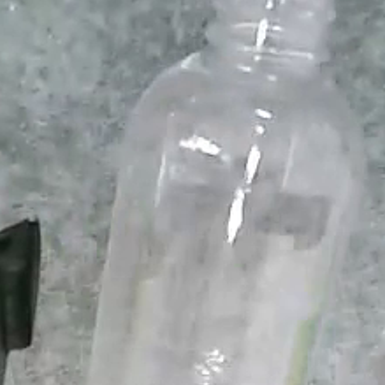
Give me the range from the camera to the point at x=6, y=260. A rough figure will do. 12 centimeters
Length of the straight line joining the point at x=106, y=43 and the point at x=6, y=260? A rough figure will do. 5 centimeters
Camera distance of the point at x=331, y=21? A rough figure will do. 16 centimeters
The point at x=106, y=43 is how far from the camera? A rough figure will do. 15 centimeters
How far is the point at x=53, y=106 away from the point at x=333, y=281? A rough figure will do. 7 centimeters
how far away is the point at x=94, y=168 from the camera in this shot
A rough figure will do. 16 centimeters
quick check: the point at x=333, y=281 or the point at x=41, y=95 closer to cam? The point at x=41, y=95
